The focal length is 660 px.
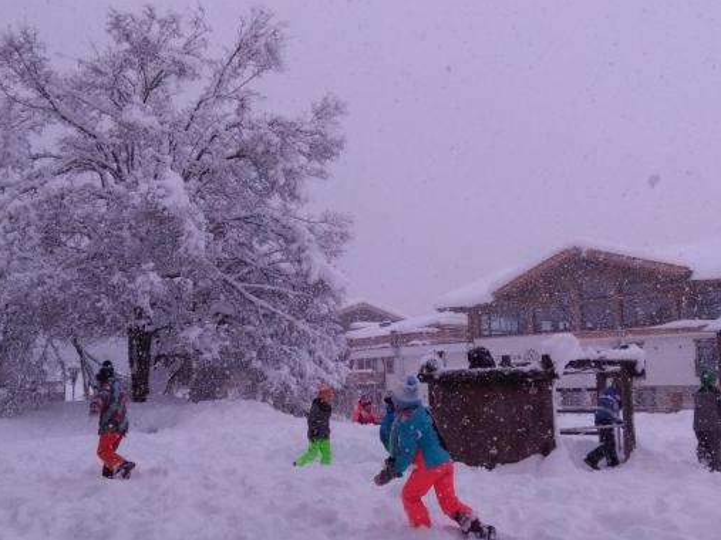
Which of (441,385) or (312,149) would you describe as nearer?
(441,385)

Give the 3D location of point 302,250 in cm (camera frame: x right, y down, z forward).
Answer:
(-160, -52, 1823)

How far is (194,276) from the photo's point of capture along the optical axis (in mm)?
17271

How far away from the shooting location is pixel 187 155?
58.6 feet

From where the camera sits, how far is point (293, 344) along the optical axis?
18.7m

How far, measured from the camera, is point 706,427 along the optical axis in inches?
334

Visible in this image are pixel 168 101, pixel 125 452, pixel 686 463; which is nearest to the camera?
pixel 686 463

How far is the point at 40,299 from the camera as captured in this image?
16039 millimetres

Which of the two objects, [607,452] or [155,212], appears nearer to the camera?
[607,452]

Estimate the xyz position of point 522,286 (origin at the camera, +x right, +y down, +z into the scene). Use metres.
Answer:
(7.74, 0.79, 31.49)

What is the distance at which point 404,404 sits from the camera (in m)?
5.89

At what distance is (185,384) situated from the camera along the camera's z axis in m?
20.2

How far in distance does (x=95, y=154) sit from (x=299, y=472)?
44.7 ft

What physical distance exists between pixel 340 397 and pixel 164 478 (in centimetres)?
2237

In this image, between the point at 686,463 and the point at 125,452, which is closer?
the point at 686,463

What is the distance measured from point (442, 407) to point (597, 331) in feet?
70.3

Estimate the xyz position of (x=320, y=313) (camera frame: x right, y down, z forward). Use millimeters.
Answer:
(-1167, 1280, 19419)

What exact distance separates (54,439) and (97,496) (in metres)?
7.07

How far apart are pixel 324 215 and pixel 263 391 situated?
18.0ft

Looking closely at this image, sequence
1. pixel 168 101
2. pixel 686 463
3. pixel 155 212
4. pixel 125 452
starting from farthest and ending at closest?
pixel 168 101, pixel 155 212, pixel 125 452, pixel 686 463

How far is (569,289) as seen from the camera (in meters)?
30.6

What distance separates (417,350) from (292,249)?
65.1ft

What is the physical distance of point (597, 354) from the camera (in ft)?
31.3
